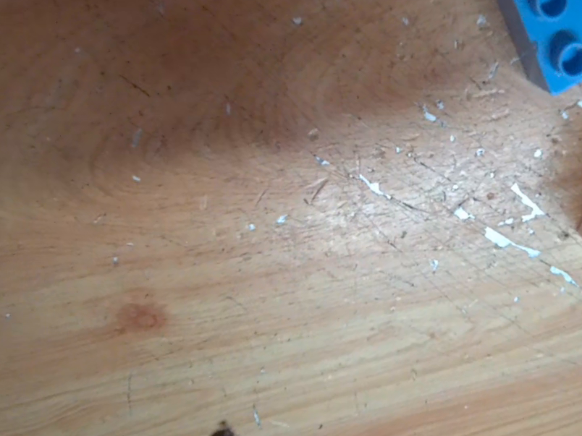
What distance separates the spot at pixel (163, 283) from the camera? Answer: Its depth is about 18.1 centimeters.
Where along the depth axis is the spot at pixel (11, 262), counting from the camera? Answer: 18.3 centimeters from the camera.
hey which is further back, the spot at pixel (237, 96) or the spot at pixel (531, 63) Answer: Looks like the spot at pixel (237, 96).
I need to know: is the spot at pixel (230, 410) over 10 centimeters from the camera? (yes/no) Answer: yes
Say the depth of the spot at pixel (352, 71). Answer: Close to 14.4 centimeters.
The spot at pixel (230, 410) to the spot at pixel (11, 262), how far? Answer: 8.6 centimeters
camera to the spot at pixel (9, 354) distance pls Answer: 19.8 centimeters, roughly.
